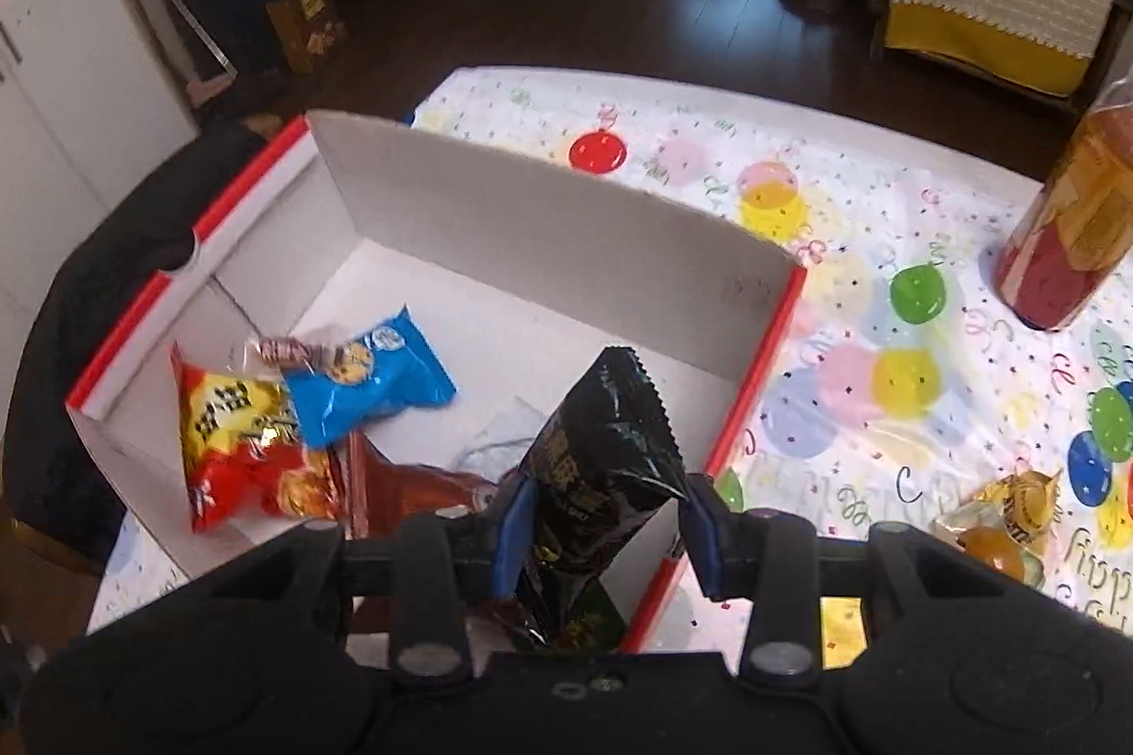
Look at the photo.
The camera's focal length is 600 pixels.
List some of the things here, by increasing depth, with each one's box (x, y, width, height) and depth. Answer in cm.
red yellow snack packet: [171, 347, 170, 184]; 23.5 cm
blue snack packet: [283, 308, 173, 140]; 28.9 cm
cardboard box: [68, 112, 736, 535]; 32.5 cm

